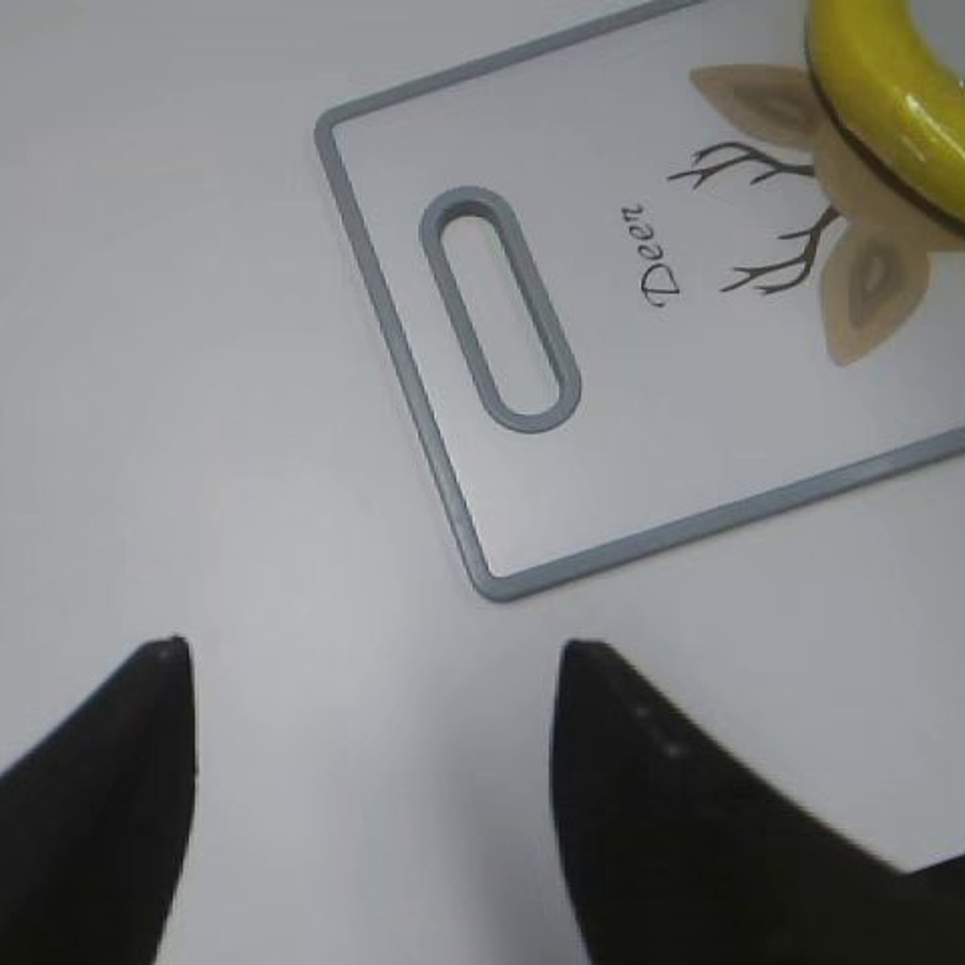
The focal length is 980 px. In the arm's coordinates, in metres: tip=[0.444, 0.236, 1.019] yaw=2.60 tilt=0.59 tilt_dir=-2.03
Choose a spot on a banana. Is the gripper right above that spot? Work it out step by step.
Banana: at (895, 95)
Spot straight below the gripper: (393, 695)
Offset right in the picture: about 0.188 m
Offset up in the picture: about 0.224 m
Picture right, in the arm's axes = (cos(yaw), sin(yaw)) = (cos(2.60), sin(2.60)) = (-0.857, 0.516)
Picture up, in the arm's axes = (-sin(yaw), cos(yaw)) = (-0.516, -0.857)
Move = offset right * picture right + offset up * picture up = 0.188 * (-0.857, 0.516) + 0.224 * (-0.516, -0.857) = (-0.277, -0.095) m
Goal = tip + move = (0.444, 0.236) + (-0.277, -0.095) = (0.167, 0.141) m
Distance to move = sqrt((-0.277)^2 + (-0.095)^2) = 0.293 m
Lined up (within 0.02 m)? 0.293 >= 0.02, so no
